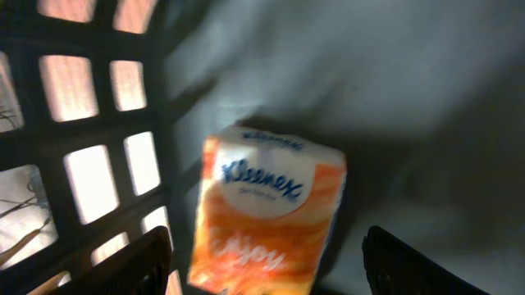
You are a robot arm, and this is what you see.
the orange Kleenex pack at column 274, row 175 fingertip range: 1.0 in
